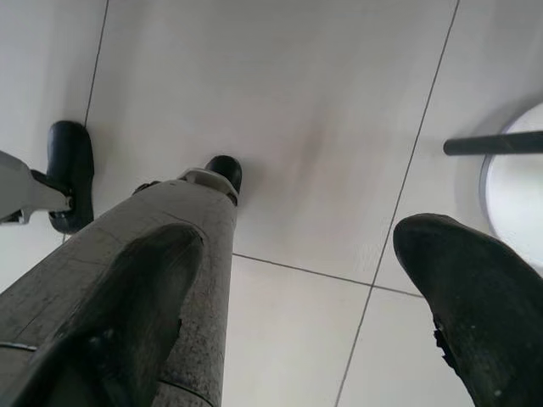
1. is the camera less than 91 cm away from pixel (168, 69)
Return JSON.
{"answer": true}
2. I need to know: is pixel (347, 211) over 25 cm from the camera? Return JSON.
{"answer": true}
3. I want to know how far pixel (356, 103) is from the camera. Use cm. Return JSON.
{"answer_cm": 56.4}
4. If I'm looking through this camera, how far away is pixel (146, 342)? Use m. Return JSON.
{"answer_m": 0.066}
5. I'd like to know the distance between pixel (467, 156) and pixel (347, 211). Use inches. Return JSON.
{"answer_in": 8.7}
